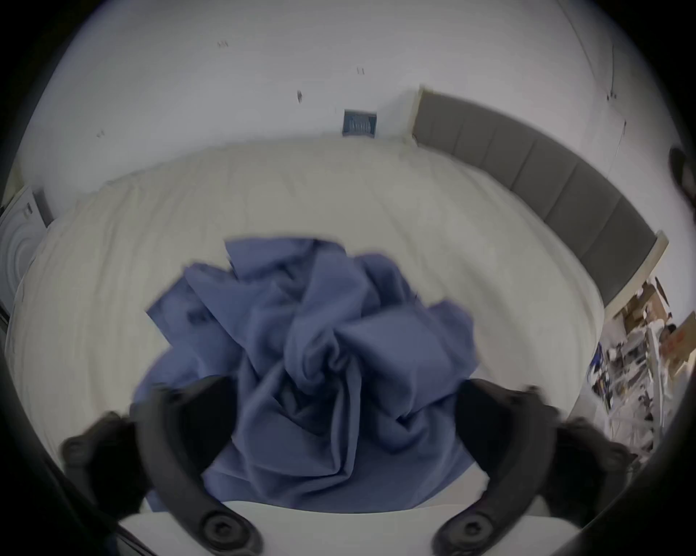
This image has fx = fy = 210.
The z-distance from the camera to pixel <251, 115> is 63.2 cm.
In the comparison between pixel <258, 373> and pixel <368, 199>, the closer to the camera is pixel <258, 373>.
The z-distance from the camera to pixel <325, 283> is 14.9 cm.
As the crow flies, pixel <251, 115> to pixel <518, 344> is 110.5 cm.
Of pixel <246, 208> and pixel <203, 286>, nearest the camera position is pixel <203, 286>.
The direct distance between pixel <368, 199> and pixel <203, 286> works out to 31.3 cm.
Relative to the camera, pixel <518, 344> sits at a depth of 22.0 cm.
